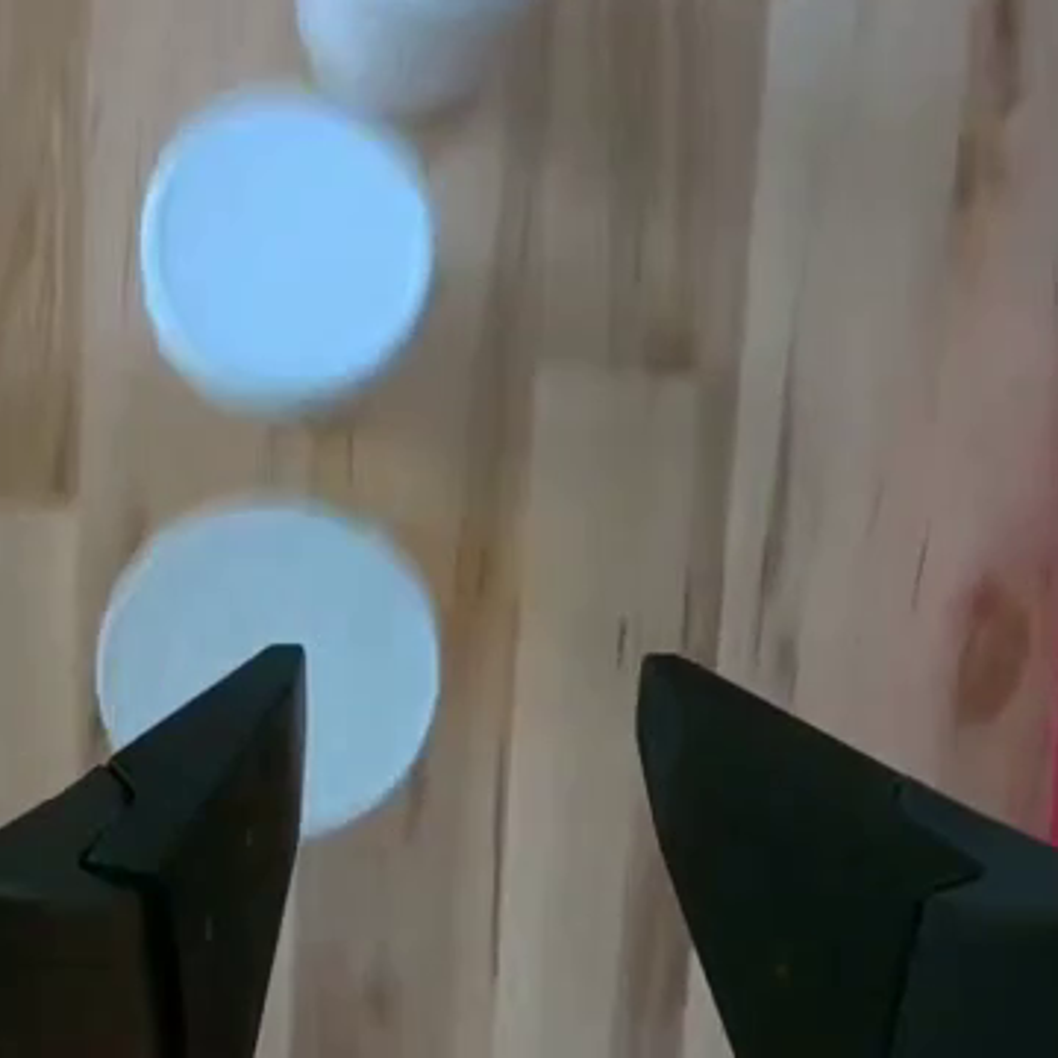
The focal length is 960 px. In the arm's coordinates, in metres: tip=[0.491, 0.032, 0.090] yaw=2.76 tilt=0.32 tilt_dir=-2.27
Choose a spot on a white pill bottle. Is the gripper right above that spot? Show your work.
White pill bottle: pixel (404, 54)
Where the gripper would land: (463, 674)
Gap right in the picture ≈ -0.004 m
Gap up in the picture ≈ 0.095 m
Picture right, in the arm's axes = (cos(yaw), sin(yaw)) = (cos(2.76), sin(2.76)) = (-0.928, 0.372)
Picture up, in the arm's axes = (-sin(yaw), cos(yaw)) = (-0.372, -0.928)
Move = gap right × picture right + gap up × picture up = -0.004 × (-0.928, 0.372) + 0.095 × (-0.372, -0.928) = (-0.032, -0.090) m
Goal = tip + move = (0.491, 0.032) + (-0.032, -0.090) = (0.459, -0.058) m
Distance to move = √((-0.032)² + (-0.090)²) = 0.096 m
Lined up (within 0.02 m)? 0.096 ≥ 0.02, so no
